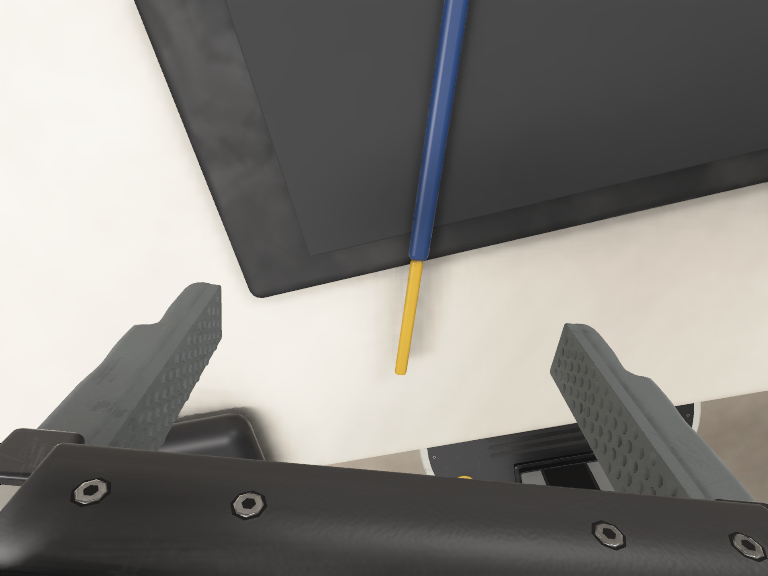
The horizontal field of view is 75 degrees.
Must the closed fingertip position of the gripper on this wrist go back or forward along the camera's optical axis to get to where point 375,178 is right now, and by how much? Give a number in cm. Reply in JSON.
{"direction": "forward", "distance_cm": 11.7}

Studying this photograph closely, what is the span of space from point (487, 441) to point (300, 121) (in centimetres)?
89.6

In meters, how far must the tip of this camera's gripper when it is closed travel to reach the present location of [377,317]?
0.178

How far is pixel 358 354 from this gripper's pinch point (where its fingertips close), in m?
0.194

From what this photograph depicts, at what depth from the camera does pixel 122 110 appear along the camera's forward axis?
28.3 centimetres

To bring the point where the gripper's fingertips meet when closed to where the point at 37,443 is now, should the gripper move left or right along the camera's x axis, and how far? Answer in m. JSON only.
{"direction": "left", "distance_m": 0.061}

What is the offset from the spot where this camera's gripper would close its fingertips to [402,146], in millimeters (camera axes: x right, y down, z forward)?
(7, -92, 109)

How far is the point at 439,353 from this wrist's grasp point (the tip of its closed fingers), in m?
0.197

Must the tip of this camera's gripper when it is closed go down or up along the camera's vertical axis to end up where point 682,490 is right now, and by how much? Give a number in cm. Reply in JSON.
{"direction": "down", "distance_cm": 2.7}

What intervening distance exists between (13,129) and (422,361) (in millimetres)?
290

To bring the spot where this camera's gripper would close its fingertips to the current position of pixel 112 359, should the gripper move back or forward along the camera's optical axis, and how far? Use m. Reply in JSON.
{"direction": "back", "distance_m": 0.051}

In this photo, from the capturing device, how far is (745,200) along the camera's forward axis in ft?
1.019

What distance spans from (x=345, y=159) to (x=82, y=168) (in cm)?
16.0

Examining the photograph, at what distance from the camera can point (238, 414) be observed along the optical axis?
1.200 feet

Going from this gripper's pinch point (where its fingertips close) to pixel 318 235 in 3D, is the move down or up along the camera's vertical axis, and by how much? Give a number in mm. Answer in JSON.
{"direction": "up", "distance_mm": 45}

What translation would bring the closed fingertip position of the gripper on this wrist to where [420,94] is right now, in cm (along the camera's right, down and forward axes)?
(1.6, -11.6, 9.8)

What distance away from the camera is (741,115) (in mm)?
269

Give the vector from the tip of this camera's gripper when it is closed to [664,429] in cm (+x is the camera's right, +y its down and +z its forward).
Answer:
(6.2, 1.9, -4.9)

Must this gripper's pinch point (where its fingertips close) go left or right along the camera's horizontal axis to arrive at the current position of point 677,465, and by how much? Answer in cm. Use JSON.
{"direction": "right", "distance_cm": 6.0}

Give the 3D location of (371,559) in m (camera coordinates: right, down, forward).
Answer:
(-0.002, 0.034, 0.062)
